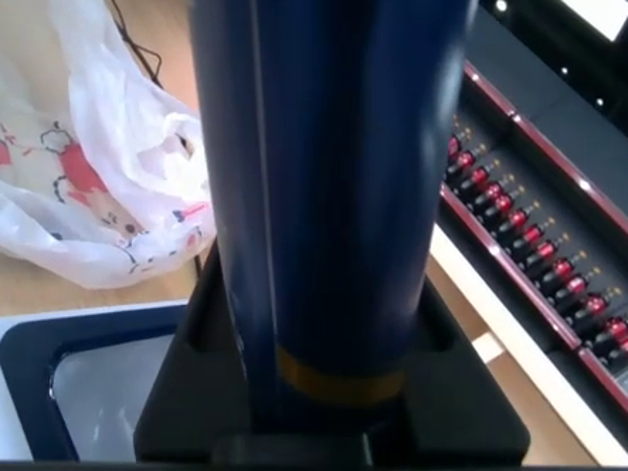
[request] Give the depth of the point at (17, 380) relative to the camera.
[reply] approx. 4.4 in
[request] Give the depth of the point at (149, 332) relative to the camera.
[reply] approx. 6.4 in
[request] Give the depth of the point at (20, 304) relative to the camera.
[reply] approx. 7.5 in
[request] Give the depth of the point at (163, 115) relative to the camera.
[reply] approx. 13.1 in
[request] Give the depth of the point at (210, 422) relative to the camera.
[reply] approx. 2.6 in
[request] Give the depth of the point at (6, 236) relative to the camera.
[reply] approx. 6.4 in
